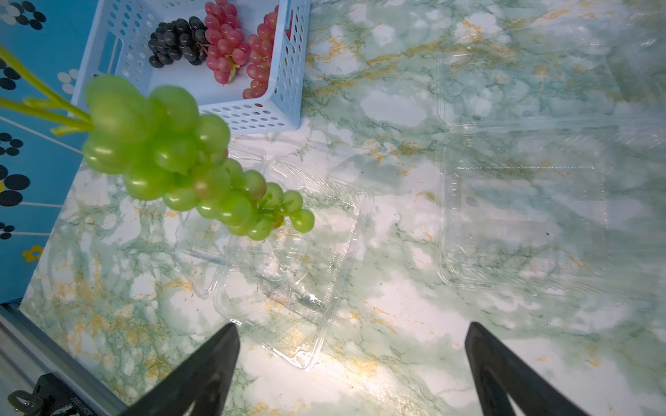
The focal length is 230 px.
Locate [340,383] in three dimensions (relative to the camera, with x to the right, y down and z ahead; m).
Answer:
(-0.006, 0.179, 0.248)

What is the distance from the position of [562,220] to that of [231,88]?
0.455 metres

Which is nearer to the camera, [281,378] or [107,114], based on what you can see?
[107,114]

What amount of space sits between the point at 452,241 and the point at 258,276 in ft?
0.767

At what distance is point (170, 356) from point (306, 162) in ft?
0.977

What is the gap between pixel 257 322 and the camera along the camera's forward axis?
28.3 cm

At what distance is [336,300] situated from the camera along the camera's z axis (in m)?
0.265

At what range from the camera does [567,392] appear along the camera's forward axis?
203mm

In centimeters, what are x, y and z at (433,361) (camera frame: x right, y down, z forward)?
(8.7, 14.6, 23.1)

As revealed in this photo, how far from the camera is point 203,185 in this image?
12.1 cm

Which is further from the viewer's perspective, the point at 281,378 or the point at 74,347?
the point at 74,347

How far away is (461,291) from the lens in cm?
23.7

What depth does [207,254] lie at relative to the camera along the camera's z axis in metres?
0.320

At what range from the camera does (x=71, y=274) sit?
0.380 metres

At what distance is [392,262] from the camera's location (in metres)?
0.258

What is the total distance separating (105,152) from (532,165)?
32.9 cm

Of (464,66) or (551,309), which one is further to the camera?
(464,66)

